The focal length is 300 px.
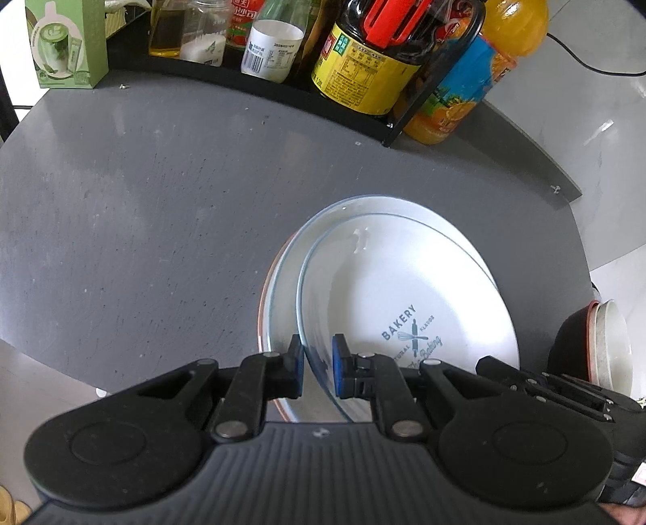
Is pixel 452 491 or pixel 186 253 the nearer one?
pixel 452 491

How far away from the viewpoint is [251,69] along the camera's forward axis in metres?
0.263

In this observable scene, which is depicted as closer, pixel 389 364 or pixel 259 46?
pixel 389 364

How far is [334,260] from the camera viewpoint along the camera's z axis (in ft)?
0.656

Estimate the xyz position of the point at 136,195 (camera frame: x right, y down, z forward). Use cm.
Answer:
(-14.5, -5.8, 20.2)

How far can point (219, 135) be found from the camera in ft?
0.817

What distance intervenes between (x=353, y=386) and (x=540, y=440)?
2.75 inches

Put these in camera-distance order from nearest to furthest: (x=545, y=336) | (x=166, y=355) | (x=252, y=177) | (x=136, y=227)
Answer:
(x=166, y=355)
(x=136, y=227)
(x=252, y=177)
(x=545, y=336)

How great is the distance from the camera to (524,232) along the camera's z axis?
39.0 cm

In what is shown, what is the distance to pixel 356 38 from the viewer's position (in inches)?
8.53

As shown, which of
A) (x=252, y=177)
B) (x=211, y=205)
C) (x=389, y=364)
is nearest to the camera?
(x=389, y=364)

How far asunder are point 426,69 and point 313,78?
0.400ft

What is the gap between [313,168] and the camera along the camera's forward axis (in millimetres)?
273

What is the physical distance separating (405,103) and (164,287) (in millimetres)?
298

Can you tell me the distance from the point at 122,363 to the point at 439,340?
0.227 metres

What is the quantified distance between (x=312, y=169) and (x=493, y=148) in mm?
395

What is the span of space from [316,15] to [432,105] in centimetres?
16.8

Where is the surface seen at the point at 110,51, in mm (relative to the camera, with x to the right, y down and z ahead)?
(-246, -256, 217)

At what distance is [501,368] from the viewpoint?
171 mm

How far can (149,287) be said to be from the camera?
0.185 meters

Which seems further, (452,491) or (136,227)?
(136,227)

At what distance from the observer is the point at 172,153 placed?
0.226 metres

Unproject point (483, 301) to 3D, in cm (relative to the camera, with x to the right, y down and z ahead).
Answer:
(13.4, 2.6, 21.9)
